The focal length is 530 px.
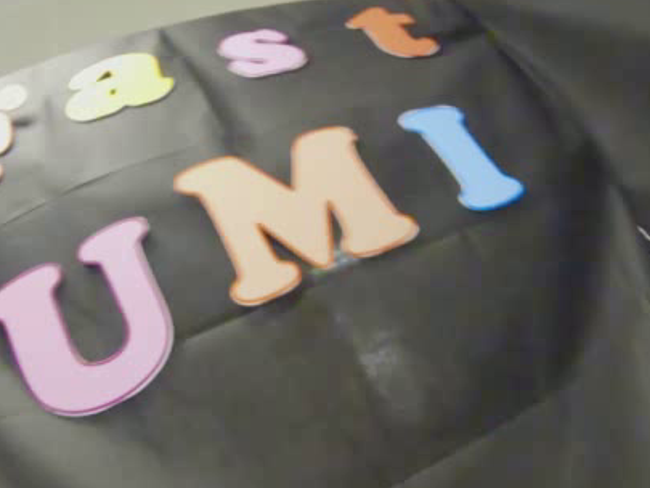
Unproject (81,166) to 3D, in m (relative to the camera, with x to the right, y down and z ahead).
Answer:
(-0.449, -0.191, 0.908)

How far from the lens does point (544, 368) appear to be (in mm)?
790

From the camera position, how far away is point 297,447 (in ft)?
2.222

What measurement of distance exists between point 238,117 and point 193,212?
270mm

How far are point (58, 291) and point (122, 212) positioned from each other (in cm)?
18.3

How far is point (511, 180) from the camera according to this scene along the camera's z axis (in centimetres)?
99.7

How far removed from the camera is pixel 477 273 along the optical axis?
2.834 ft

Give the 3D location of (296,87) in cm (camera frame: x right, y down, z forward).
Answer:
(-6.4, -38.6, 107.6)

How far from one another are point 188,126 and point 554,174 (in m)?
0.740

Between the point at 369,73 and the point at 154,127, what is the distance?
486 mm

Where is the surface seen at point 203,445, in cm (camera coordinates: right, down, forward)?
(-17.6, 31.3, 66.9)

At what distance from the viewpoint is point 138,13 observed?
1.708m

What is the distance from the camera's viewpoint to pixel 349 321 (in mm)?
787

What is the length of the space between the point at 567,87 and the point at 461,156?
43.8 cm

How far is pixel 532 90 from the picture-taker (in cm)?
122.2

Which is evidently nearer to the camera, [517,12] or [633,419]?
[633,419]

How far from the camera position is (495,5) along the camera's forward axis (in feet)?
4.342

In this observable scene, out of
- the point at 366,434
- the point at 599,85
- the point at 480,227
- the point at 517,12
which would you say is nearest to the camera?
the point at 366,434

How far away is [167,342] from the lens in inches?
29.35

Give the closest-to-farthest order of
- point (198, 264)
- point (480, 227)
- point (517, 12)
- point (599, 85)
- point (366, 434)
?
point (366, 434) < point (198, 264) < point (480, 227) < point (599, 85) < point (517, 12)

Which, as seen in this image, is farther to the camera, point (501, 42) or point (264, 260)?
point (501, 42)

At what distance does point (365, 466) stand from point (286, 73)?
916mm

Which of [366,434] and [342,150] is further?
[342,150]
